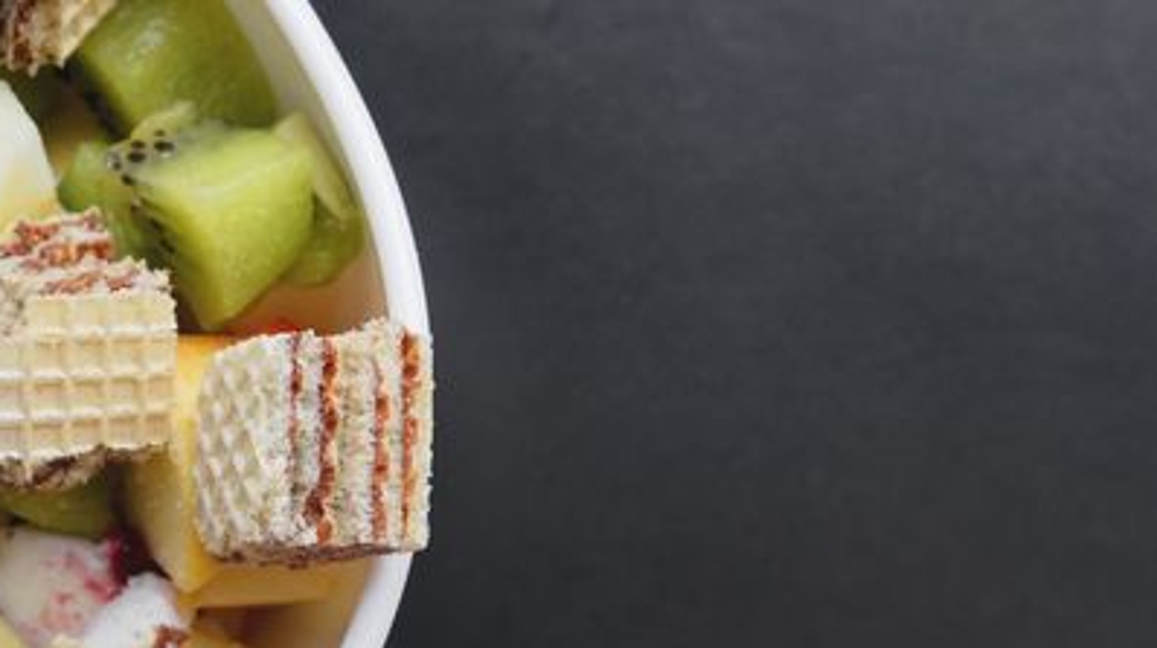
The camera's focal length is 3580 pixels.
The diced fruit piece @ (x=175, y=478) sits 29.3 cm from the camera.
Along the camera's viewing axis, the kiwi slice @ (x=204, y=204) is 29.0 cm out.
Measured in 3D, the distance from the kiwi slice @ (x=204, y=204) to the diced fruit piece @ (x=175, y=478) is 2.3 cm.
